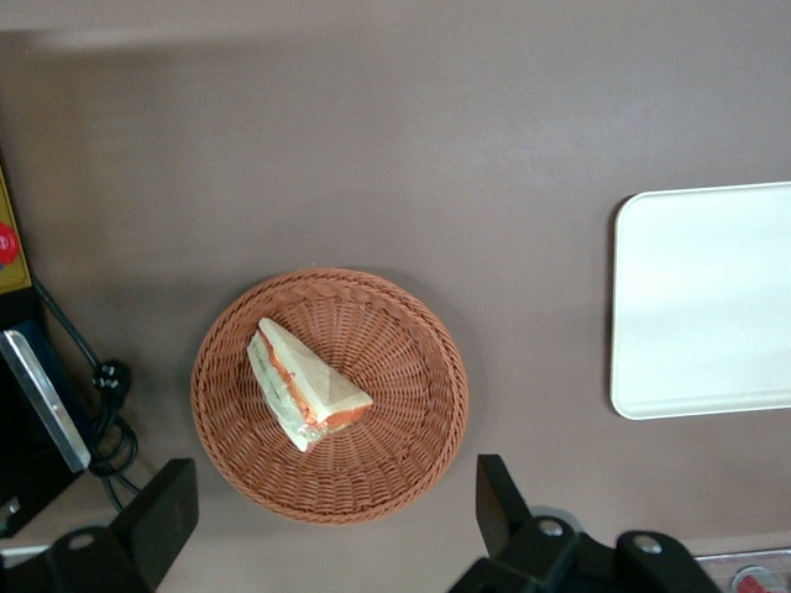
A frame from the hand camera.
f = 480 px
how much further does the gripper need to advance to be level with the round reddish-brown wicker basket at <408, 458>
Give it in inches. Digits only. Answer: 14.3
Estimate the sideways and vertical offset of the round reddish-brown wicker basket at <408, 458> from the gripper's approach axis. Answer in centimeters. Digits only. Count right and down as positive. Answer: [2.5, 19.0]
